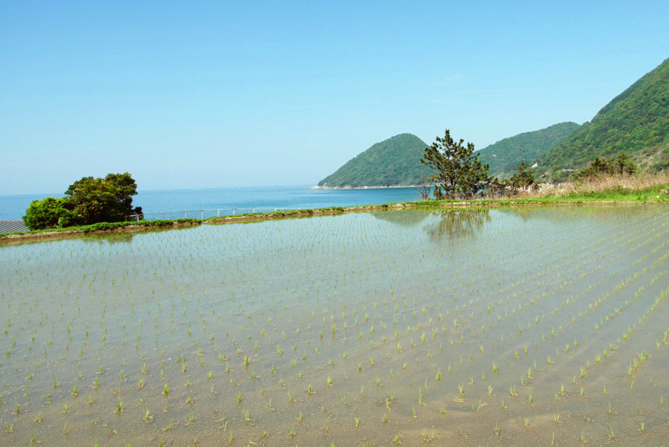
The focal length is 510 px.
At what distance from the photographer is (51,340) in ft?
27.4

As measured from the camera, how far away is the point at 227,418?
5.31 m

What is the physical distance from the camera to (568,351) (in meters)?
6.37

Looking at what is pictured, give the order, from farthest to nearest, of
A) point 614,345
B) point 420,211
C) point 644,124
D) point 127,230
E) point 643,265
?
point 644,124 > point 420,211 > point 127,230 > point 643,265 > point 614,345

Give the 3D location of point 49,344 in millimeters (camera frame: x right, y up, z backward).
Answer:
(-4149, -1716, -8131)

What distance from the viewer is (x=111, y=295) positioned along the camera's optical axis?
11.2 metres

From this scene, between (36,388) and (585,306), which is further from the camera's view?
(585,306)

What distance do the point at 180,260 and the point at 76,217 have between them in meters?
12.5

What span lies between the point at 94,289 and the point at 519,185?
99.1 feet

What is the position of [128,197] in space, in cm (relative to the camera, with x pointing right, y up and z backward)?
(-1058, 153, -2742)

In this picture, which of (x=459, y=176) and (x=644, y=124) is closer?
(x=459, y=176)

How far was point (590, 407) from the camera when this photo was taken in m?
4.88

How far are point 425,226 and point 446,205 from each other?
952 centimetres

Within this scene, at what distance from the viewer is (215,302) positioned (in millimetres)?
10092

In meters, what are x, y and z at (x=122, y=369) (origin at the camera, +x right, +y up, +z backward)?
(-2.62, -1.78, -6.91)

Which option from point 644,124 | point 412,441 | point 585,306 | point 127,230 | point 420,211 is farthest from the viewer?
point 644,124

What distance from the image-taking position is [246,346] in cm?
744

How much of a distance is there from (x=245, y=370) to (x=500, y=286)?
5.61 metres

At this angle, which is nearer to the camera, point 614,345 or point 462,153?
point 614,345

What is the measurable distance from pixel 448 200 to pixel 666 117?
58778mm

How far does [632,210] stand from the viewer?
882 inches

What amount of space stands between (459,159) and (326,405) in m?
29.3

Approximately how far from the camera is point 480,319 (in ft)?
26.2
